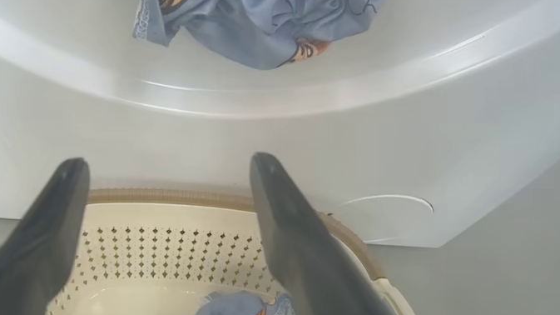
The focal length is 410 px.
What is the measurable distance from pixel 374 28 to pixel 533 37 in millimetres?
86

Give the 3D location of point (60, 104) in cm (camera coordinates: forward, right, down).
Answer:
(25.8, -15.0, -3.4)

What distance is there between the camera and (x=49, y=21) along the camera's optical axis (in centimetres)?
22.1

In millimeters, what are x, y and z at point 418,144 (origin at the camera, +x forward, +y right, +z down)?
(342, 100, -11)

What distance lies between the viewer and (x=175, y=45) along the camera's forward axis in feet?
0.824

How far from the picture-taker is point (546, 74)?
287 mm

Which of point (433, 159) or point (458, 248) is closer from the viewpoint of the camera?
point (433, 159)

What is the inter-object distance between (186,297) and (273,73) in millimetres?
266

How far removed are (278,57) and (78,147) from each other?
18.4 cm

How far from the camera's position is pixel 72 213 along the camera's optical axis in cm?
7.9

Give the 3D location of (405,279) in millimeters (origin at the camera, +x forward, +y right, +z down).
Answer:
(511, 130, 129)

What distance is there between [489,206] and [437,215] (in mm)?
46

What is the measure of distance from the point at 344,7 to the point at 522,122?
0.183m

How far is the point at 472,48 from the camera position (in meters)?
0.270

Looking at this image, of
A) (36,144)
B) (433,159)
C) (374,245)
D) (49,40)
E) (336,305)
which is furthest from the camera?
(374,245)

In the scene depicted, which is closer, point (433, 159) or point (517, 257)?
point (433, 159)

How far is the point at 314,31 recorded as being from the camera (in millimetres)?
224

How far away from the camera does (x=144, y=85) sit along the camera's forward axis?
26.8cm

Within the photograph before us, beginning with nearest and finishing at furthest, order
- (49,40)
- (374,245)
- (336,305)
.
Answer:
1. (336,305)
2. (49,40)
3. (374,245)

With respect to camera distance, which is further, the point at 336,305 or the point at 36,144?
the point at 36,144

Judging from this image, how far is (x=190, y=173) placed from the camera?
0.349m

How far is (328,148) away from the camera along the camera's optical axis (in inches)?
13.20

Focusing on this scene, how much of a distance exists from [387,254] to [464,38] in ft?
1.011
